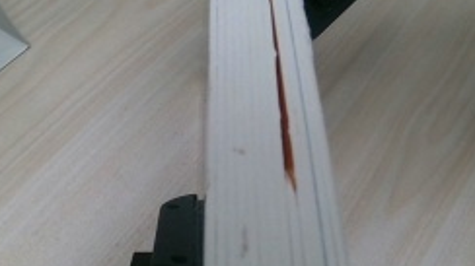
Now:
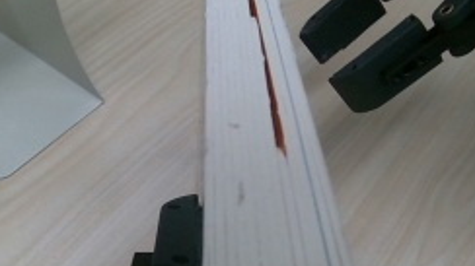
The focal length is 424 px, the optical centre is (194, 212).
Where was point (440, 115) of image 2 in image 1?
[413, 43]
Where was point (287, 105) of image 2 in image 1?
moved
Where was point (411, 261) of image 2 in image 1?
[383, 203]
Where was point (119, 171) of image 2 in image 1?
[48, 122]
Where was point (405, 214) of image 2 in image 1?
[375, 152]
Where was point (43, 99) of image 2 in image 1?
out of view
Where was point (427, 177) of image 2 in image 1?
[399, 111]
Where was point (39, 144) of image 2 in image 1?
out of view
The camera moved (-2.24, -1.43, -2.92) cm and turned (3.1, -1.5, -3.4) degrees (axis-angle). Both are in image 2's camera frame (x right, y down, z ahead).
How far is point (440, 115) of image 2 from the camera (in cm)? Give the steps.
Same point in image 1: (413, 43)
Lens distortion: small
With the camera's turn undone = (413, 43) rotated by (-3.1, 1.5, 3.4) degrees = (432, 80)
Parallax in y = 80 - 115 = -35 px
Pixels from centre = 80 - 212 = -132 px
Depth = (focal length * move down - pixels from centre * move ahead) / parallax = (424 * (-1.43) - (-132) * (-2.92)) / (-35) = (-606.32 - 385.44) / (-35) = -991.76 / (-35) = 28.3 cm
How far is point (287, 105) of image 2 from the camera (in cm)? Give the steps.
Same point in image 1: it moved, so can't triangulate
Depth by eye ~ 9.8 cm
